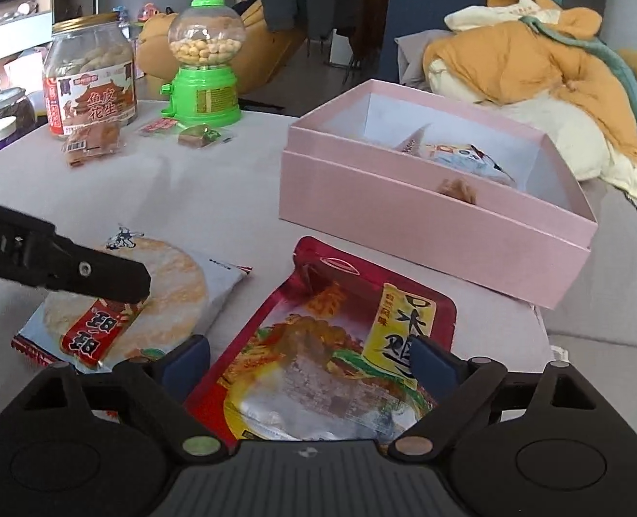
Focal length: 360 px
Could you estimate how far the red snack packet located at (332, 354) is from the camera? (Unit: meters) About 0.142 m.
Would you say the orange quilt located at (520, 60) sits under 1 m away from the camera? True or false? True.
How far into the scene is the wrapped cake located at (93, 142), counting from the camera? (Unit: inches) About 10.7 in.
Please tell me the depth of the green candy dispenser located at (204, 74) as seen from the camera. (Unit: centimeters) About 33.4 cm.
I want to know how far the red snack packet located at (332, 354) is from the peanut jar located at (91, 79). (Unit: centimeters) About 36.4 cm.
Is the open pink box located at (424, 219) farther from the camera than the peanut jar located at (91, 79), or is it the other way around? The peanut jar.
